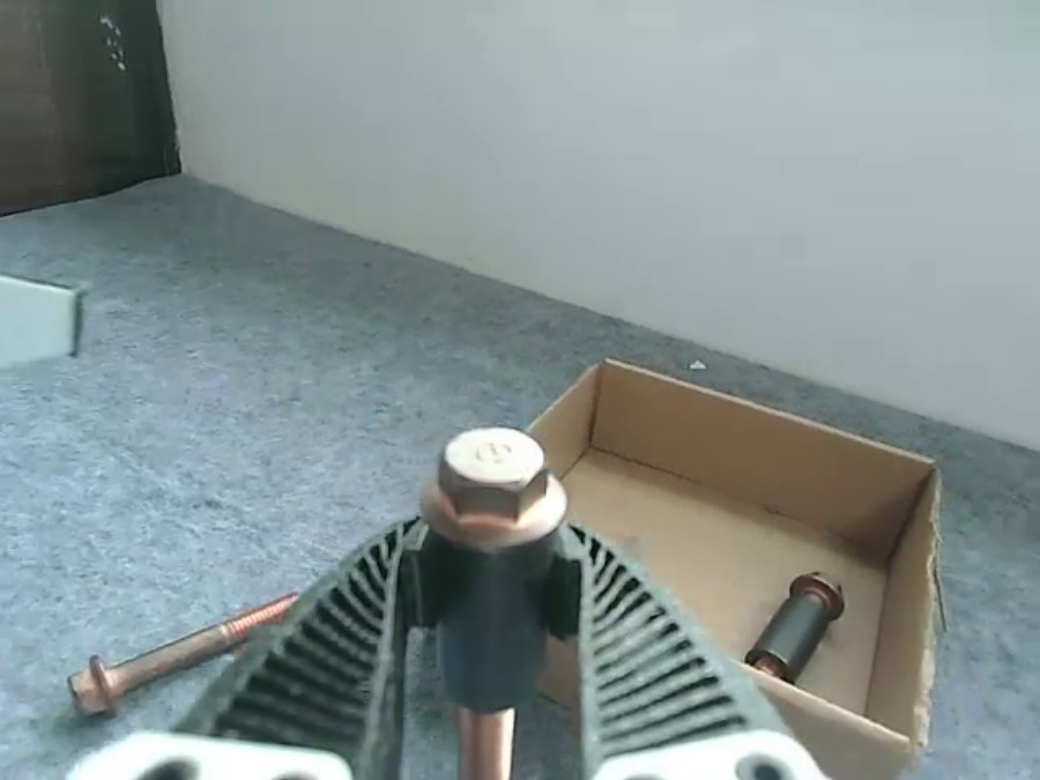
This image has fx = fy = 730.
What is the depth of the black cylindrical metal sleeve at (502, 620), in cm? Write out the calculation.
Real span ≈ 1.6 cm
Endpoints: (440, 620), (545, 621)
Span in the image = √((545 − 440)² + (621 − 620)²) = 105 px
Distance = focal length × real span ÷ span in the image = 730 × 1.6 ÷ 105 = 11.1 cm
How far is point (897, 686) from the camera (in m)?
0.230
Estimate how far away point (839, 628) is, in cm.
28.6
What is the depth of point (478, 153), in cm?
52.4
